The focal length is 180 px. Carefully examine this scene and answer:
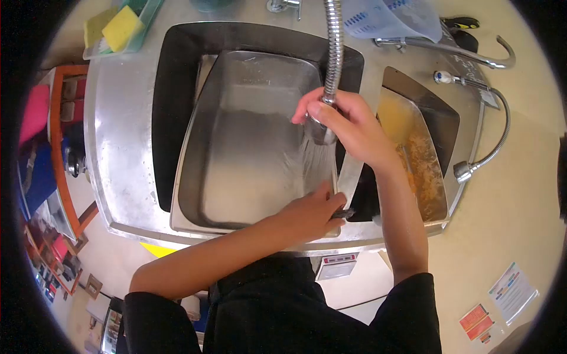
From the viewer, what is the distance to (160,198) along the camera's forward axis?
0.363 meters

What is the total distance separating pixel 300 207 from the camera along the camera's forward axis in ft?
1.013

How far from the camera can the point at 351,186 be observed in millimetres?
465

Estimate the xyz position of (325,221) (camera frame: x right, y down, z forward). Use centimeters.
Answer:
(5.3, 7.6, 30.7)

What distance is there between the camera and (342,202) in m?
0.333

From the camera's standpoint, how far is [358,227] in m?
0.544

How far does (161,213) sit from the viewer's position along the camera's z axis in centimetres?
37.4

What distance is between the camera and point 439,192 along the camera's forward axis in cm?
54.1

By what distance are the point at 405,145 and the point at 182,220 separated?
86.8cm

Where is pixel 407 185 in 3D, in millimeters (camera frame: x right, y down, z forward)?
(163, 12, 228)

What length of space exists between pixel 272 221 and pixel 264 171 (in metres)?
0.237

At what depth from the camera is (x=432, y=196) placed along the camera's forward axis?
1.876 ft

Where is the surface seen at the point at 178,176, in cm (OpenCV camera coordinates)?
(-21.8, -0.2, 28.9)

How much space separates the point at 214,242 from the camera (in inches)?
9.52
